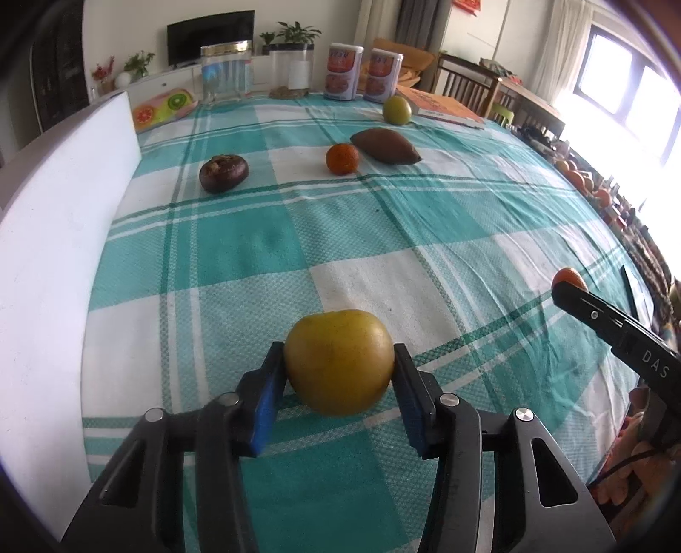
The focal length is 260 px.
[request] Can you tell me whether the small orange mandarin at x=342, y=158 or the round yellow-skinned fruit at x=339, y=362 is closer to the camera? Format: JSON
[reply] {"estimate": "round yellow-skinned fruit"}
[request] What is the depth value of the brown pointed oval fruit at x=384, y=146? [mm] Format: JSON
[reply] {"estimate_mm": 255}
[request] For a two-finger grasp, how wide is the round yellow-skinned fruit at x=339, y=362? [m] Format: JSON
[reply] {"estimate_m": 0.044}
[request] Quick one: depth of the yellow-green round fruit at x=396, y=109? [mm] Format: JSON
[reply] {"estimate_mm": 347}
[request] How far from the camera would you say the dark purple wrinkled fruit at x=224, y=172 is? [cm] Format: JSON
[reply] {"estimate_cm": 19.3}
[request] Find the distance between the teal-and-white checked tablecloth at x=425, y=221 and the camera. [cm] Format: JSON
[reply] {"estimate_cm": 21.7}
